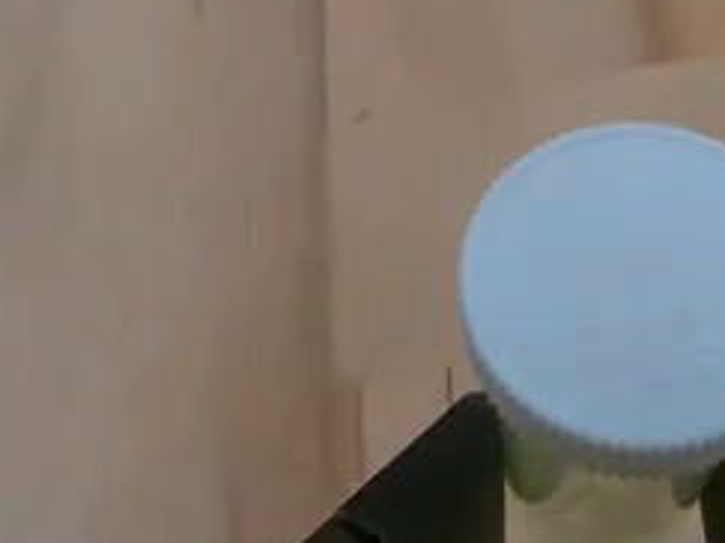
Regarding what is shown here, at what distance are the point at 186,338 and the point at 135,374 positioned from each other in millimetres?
11

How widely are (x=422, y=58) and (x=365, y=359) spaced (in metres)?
0.076

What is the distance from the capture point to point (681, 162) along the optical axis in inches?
2.77

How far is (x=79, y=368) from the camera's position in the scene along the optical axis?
19.4cm

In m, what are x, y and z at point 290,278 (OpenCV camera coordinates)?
(-0.013, 0.001, 0.194)

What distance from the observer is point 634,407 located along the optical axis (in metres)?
0.063

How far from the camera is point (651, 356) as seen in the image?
64 millimetres

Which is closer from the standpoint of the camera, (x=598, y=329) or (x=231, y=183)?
(x=598, y=329)

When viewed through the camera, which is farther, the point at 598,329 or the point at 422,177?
the point at 422,177

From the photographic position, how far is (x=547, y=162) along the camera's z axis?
72mm

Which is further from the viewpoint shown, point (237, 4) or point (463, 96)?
point (237, 4)

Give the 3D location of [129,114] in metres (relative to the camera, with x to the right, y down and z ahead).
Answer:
(-0.051, -0.035, 0.228)

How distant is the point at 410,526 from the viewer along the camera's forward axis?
73 mm

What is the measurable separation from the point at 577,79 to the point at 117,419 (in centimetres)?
11.6

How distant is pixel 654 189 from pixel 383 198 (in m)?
0.131

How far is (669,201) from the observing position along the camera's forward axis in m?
0.069

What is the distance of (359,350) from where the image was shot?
0.182 metres
